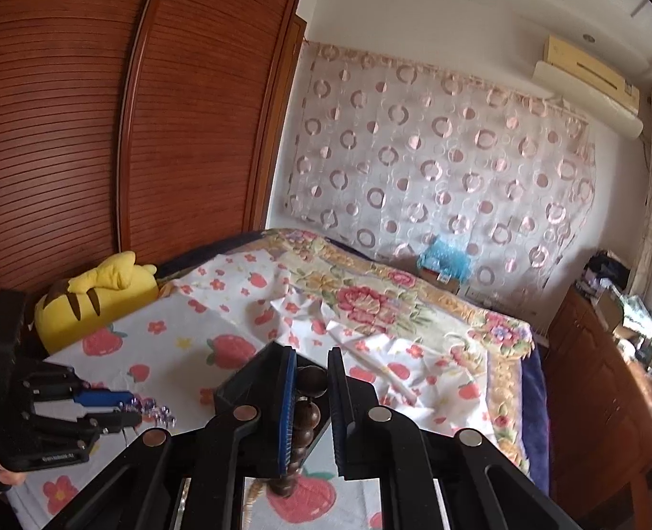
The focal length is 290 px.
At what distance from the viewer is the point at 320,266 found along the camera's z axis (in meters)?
1.390

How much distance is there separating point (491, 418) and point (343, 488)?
27.99 inches

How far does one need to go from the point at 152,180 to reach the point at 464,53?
2.066 m

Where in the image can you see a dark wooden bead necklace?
(305, 421)

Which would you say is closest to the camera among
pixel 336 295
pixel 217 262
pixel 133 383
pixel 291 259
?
pixel 133 383

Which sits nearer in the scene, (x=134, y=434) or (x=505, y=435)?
(x=134, y=434)

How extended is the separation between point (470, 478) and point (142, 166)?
1.058m

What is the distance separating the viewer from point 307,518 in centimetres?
22.7

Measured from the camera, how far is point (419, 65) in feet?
5.395

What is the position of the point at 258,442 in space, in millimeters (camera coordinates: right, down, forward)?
(-18, 47, 67)

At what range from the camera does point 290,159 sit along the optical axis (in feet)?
7.506

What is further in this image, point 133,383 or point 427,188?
point 427,188

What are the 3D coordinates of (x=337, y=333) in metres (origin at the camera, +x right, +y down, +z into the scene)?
(0.040, 0.226, 0.951)

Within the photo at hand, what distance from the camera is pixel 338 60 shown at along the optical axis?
6.101ft

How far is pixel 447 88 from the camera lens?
1620 millimetres

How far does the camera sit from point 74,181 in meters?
0.612

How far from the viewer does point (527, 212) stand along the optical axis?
1624mm

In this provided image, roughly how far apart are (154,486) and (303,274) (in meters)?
1.241
